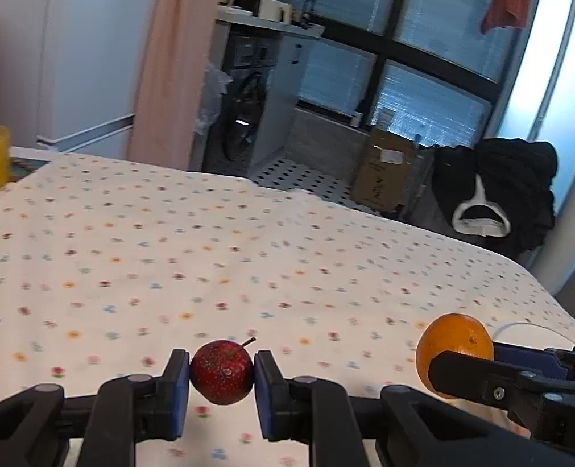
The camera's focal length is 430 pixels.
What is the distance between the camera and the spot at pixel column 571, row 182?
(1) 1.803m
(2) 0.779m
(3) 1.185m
3
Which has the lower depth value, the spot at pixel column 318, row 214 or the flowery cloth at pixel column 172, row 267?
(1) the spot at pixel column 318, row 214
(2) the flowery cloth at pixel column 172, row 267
2
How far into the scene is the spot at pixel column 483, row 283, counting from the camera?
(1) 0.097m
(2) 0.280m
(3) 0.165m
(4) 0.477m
4
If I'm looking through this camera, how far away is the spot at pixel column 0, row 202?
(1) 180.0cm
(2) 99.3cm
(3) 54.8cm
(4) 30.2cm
4
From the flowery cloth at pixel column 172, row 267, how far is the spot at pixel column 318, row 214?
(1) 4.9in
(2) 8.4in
2
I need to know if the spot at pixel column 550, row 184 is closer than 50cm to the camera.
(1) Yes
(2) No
2
